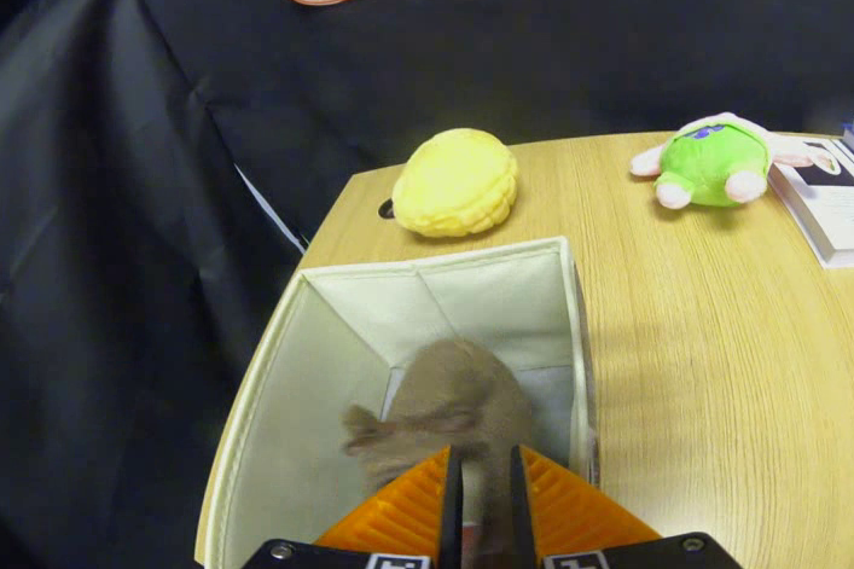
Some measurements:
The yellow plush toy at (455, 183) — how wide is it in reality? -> approx. 14.1 centimetres
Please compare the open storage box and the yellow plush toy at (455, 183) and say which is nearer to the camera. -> the open storage box
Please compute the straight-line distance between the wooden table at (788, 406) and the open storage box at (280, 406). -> approx. 39.2 centimetres
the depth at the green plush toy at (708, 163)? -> approx. 34.5 centimetres
